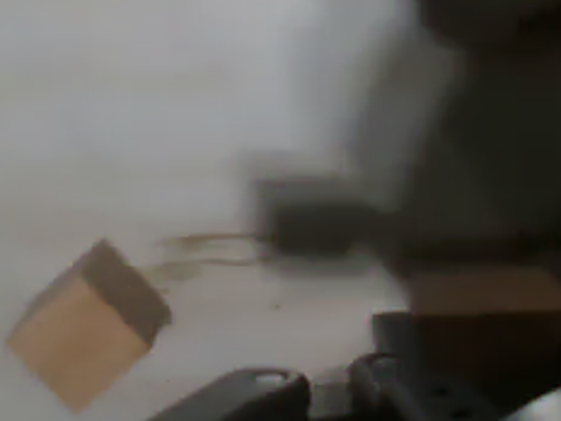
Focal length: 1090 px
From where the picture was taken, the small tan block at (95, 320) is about 0.305 metres away.
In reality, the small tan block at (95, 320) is 0.043 metres wide.
